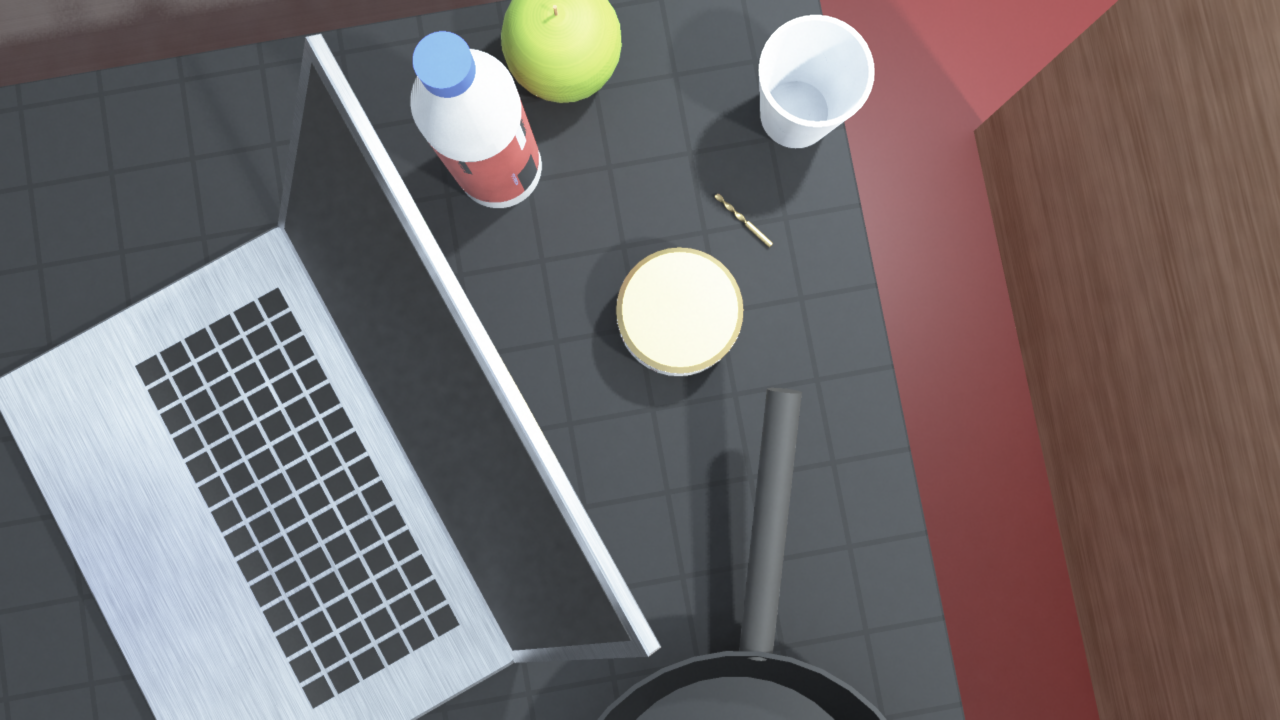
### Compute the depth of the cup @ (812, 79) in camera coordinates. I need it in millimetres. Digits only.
624

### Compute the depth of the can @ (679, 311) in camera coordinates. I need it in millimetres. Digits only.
586

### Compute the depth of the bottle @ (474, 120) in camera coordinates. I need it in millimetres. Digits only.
484

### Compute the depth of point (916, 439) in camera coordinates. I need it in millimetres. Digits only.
1213

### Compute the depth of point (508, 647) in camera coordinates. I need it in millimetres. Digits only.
588

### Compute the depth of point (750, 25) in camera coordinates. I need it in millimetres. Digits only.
638

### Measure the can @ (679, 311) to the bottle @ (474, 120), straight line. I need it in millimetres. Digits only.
184

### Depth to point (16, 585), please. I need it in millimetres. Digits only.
606

